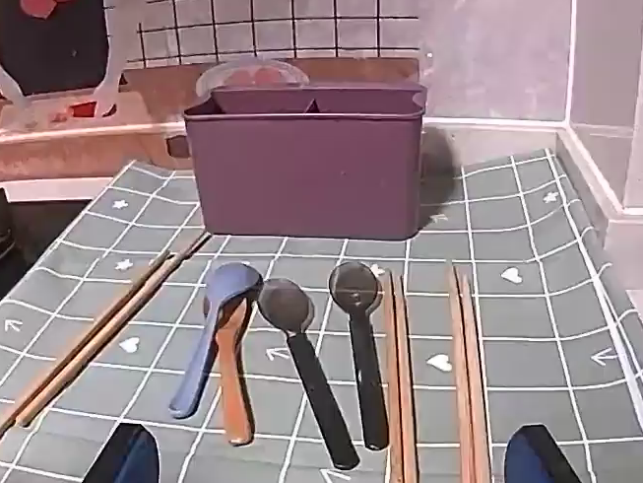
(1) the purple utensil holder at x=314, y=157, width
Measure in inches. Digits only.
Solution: 7.0
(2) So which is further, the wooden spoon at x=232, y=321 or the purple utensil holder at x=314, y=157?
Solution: purple utensil holder
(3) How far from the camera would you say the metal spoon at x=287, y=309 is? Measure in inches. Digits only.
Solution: 15.7
